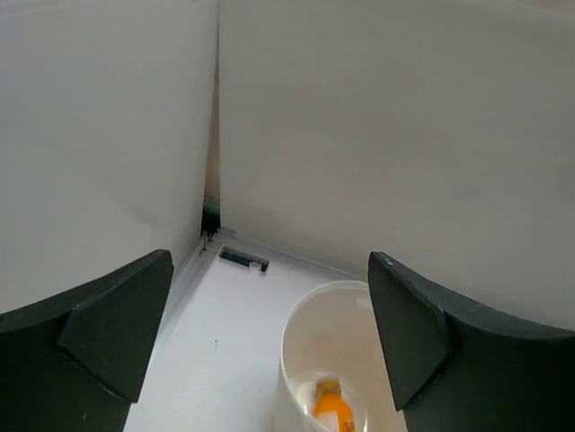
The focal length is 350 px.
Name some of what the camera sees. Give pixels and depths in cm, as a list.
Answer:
- small dark plate [243,259]: 75.6 cm
- bin [359,334]: 51.5 cm
- orange bottle [331,409]: 51.2 cm

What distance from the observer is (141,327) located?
0.121m

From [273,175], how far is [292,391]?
41.4 cm

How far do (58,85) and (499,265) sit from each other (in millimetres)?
721

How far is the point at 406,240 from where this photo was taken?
685 millimetres

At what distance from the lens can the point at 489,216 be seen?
0.585 meters

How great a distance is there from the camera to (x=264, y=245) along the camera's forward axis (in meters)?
0.796

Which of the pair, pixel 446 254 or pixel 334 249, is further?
pixel 334 249

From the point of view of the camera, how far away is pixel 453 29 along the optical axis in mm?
426

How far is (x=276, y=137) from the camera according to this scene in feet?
2.040

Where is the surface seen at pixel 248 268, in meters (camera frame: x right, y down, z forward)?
(-0.068, 0.103, 0.740)

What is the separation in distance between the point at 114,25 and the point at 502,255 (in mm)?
682

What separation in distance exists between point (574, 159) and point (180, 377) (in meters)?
0.670

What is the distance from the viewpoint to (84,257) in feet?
1.463

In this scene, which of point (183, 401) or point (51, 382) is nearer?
point (51, 382)

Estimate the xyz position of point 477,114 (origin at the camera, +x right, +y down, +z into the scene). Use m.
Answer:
(0.271, -0.144, 0.481)

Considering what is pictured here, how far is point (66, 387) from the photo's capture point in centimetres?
8.0
